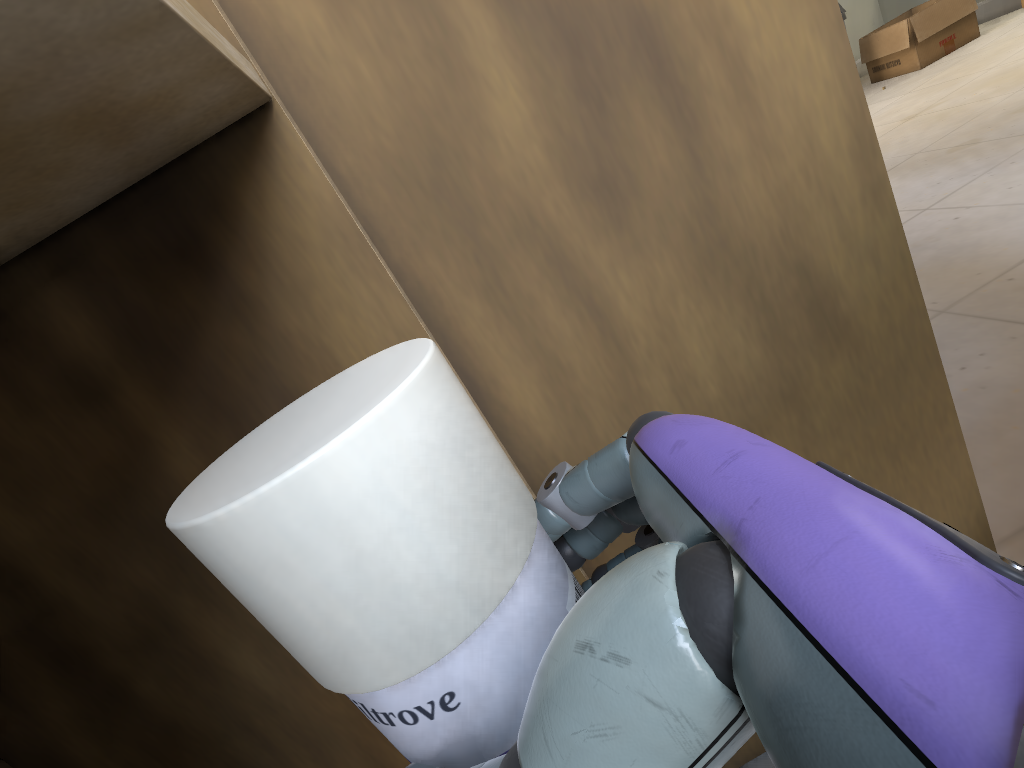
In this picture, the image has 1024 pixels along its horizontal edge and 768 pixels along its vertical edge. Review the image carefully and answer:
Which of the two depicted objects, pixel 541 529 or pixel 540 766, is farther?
pixel 541 529

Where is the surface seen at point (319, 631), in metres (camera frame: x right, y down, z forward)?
(-0.039, 0.050, 0.104)

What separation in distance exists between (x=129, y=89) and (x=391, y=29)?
0.454 feet

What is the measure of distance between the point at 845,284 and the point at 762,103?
0.424 ft

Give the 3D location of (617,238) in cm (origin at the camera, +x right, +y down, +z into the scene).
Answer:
(6.3, -8.8, 31.1)

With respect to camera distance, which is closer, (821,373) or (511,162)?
(511,162)

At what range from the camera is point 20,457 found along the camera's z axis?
27.6cm

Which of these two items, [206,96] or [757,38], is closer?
[206,96]

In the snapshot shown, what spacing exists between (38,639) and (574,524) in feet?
1.140

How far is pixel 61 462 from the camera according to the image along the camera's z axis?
28.0cm

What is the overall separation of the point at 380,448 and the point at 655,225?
26.4cm

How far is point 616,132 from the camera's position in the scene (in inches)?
11.61

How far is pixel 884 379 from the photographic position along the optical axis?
367 mm

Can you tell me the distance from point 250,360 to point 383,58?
0.173 metres

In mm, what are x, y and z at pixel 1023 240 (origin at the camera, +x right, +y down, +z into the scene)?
(883, -248, 893)

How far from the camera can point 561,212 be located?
0.992 ft

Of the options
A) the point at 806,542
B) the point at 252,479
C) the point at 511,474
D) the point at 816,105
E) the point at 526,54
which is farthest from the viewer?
the point at 816,105

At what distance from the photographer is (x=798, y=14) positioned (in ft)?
0.960

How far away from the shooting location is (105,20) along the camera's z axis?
0.461 ft

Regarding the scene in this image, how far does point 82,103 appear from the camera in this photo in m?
0.169

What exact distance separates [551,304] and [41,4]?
0.786ft

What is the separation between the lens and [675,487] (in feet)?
0.313

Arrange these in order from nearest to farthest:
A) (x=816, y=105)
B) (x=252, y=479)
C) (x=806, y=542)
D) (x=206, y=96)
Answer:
(x=806, y=542) < (x=252, y=479) < (x=206, y=96) < (x=816, y=105)
